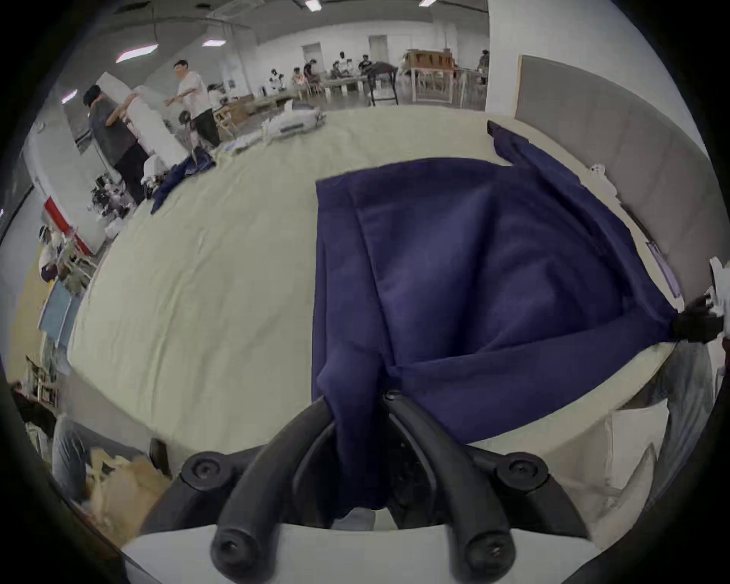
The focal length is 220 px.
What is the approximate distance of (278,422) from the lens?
0.146 meters

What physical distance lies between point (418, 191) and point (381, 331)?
7.46 inches

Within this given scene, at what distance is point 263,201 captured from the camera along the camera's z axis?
32.3 centimetres

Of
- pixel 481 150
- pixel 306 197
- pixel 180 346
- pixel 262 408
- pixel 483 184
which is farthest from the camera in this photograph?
pixel 481 150

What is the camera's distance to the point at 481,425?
0.112m

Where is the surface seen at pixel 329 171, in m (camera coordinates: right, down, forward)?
(-0.066, -0.221, 0.350)

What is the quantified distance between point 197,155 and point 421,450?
923mm

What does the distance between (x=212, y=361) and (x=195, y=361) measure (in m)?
0.028

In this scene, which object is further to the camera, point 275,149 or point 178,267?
point 275,149

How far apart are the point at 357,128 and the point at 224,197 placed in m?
0.407

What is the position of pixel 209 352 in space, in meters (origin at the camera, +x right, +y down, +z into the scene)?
(-0.163, 0.063, 0.183)

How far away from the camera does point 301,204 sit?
29.9 centimetres

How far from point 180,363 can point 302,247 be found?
0.666 ft

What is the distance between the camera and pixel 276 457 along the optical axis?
0.051 meters

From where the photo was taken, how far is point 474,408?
0.115 metres

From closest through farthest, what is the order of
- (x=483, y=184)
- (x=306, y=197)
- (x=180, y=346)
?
(x=180, y=346) → (x=483, y=184) → (x=306, y=197)

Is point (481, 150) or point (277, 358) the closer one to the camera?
point (277, 358)

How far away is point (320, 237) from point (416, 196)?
12.9 cm

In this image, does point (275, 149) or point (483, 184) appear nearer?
point (483, 184)

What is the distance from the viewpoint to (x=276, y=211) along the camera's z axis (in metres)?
0.298

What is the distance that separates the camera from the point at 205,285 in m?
0.235

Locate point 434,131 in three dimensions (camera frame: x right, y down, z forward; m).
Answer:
(0.184, -0.431, 0.453)

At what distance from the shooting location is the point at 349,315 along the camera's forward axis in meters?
0.172
